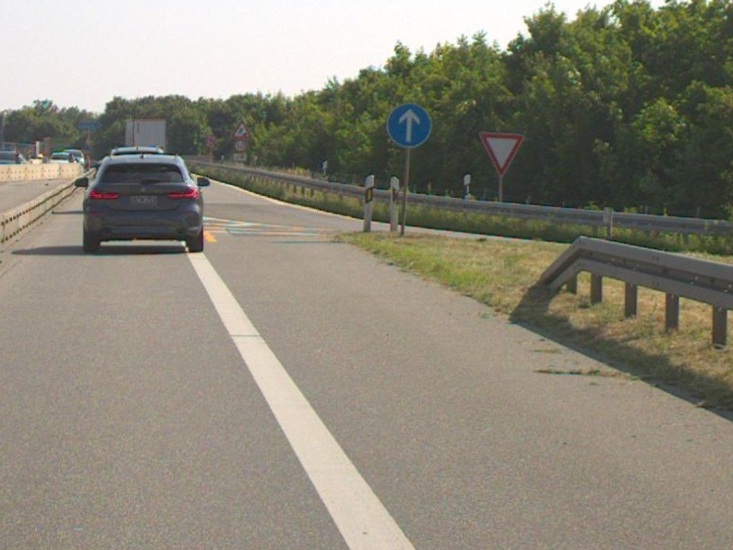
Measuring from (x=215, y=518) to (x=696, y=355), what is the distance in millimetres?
9946

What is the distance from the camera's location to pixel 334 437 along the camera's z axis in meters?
16.7

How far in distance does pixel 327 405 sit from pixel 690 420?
7.04 feet

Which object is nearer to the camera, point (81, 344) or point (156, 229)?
point (81, 344)

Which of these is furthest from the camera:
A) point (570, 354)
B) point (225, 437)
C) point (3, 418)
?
point (570, 354)

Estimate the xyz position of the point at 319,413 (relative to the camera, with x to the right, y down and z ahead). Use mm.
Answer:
(-271, 794, 18263)

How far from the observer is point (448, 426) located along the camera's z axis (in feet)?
57.7

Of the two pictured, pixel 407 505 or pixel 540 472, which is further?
pixel 540 472

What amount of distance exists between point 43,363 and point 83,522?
30.5ft

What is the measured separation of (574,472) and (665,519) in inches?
75.2

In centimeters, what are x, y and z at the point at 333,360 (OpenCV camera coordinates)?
(-24, 61, 2270)

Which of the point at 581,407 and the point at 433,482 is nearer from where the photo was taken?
the point at 433,482

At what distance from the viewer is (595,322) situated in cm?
2696

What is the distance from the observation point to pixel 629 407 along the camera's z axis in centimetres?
1887

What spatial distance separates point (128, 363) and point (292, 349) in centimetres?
212

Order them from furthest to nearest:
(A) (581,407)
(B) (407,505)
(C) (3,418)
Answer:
1. (A) (581,407)
2. (C) (3,418)
3. (B) (407,505)

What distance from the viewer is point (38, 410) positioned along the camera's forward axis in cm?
1819

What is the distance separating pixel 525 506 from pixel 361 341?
11552 millimetres

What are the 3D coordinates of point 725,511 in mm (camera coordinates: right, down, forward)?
(1517, 994, 13578)

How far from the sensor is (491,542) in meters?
12.4

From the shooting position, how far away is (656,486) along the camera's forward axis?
47.8ft

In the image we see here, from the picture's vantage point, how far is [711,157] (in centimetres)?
7423

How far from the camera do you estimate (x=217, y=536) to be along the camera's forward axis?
12537 millimetres
